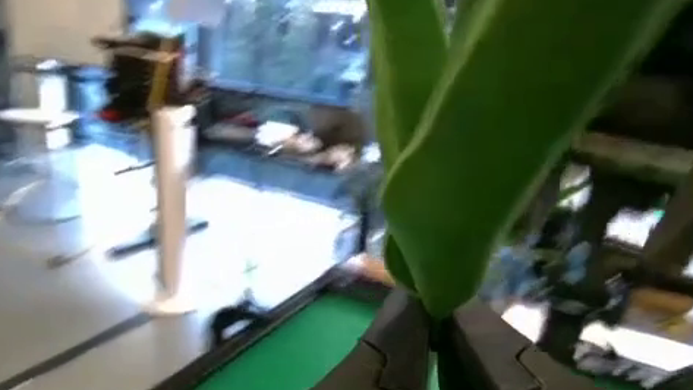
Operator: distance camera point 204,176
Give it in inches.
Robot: Around 161.3 in.
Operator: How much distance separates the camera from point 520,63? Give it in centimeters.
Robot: Around 7.0 cm.
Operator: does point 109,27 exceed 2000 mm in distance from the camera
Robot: Yes.
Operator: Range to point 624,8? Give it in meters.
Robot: Around 0.063 m.
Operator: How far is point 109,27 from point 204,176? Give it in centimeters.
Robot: Around 127.4 cm.
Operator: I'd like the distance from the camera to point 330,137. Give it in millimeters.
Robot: Around 2385 mm.
